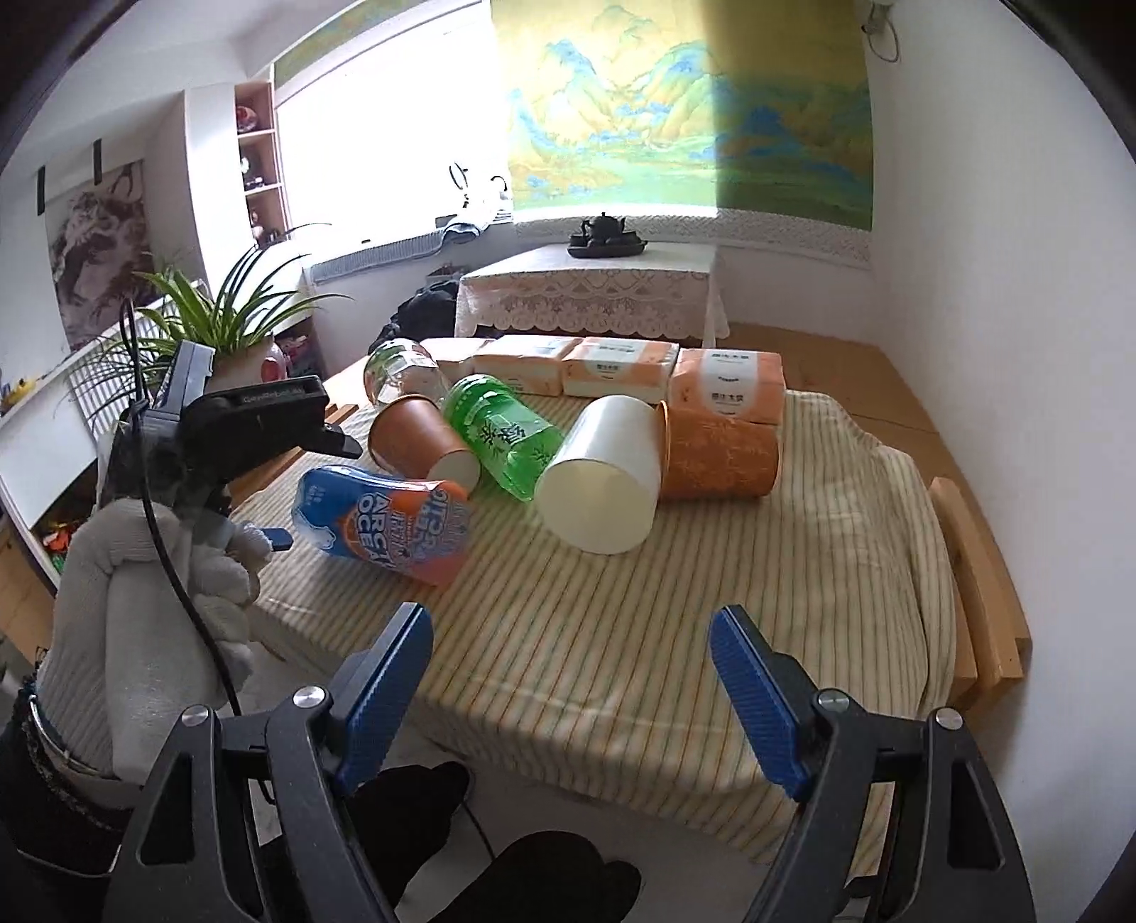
The orange cup at column 718, row 454 is not as close as the green bottle at column 504, row 437 to which side edge of the photo, left or right? Answer: left
Which side of the orange cup at column 718, row 454 is the midpoint between the orange cup at column 718, row 454 and the green bottle at column 504, row 437, right or left? Answer: left
